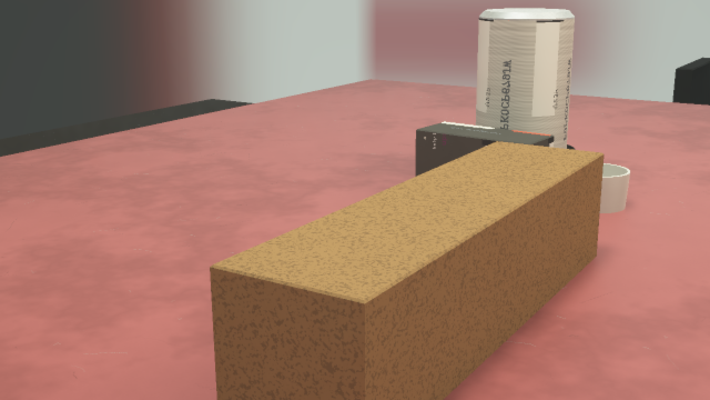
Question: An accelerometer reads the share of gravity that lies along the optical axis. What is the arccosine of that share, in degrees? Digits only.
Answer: 74

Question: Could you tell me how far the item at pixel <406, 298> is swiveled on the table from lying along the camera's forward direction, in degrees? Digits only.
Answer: 33

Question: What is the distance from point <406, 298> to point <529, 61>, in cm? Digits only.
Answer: 34.0

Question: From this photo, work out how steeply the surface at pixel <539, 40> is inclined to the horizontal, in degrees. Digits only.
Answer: 90

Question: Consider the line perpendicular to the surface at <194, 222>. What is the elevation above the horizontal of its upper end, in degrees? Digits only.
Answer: 90

